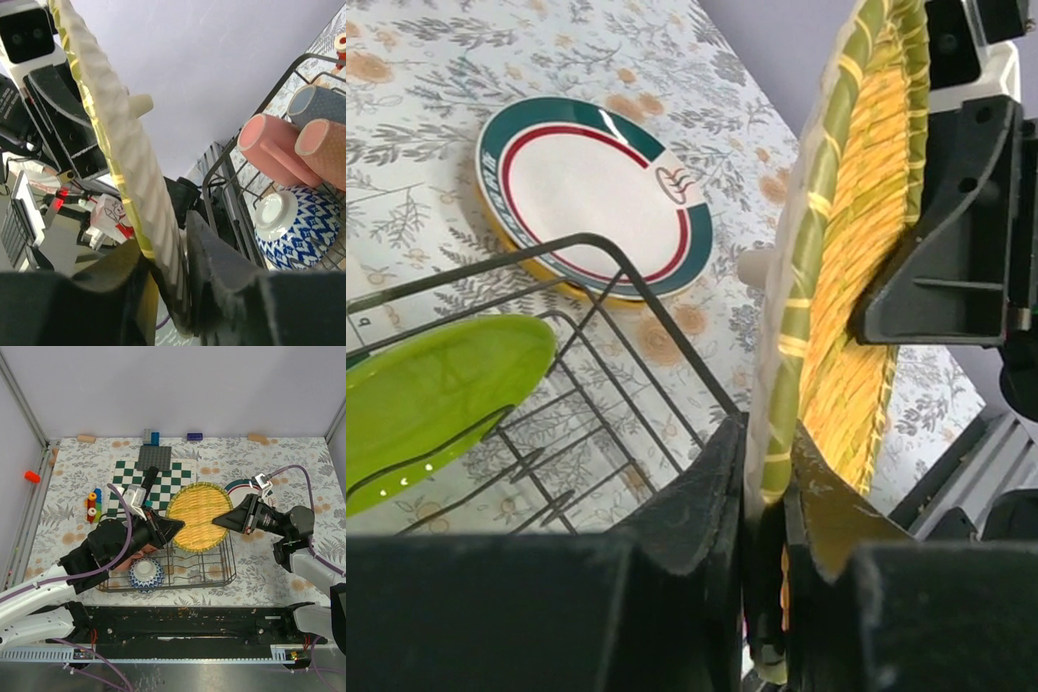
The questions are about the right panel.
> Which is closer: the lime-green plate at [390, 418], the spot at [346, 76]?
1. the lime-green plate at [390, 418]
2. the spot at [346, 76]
1. the lime-green plate at [390, 418]
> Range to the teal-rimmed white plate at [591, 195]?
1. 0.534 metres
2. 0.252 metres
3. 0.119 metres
1. 0.534 metres
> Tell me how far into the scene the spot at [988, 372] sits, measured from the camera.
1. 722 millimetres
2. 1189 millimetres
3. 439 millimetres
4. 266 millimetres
1. 722 millimetres
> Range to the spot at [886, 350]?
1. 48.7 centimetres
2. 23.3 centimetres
2. 23.3 centimetres
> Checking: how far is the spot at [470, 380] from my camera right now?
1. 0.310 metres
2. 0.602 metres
1. 0.310 metres
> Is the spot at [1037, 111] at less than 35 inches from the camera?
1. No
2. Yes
2. Yes
